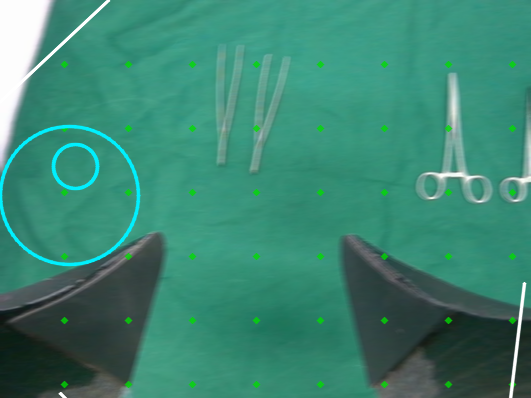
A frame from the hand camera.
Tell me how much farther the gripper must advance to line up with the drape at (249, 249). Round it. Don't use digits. Nine centimetres
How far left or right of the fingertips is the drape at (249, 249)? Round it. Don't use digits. Left one centimetre
